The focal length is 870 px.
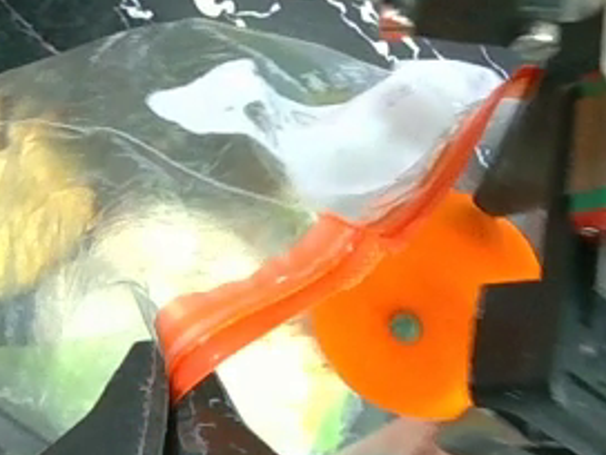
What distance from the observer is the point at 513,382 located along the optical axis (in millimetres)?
144

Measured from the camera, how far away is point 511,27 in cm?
13.6

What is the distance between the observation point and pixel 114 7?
382 millimetres

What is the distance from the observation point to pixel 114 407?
0.361 ft

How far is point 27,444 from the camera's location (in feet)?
1.09

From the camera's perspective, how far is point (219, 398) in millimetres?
118

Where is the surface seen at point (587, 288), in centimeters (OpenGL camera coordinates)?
(4.7, -1.0, -15.1)

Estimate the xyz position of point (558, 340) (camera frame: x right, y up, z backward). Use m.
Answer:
(0.040, -0.018, -0.142)

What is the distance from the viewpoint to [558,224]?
155mm

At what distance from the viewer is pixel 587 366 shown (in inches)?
5.76

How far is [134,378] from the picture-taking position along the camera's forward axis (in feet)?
0.41
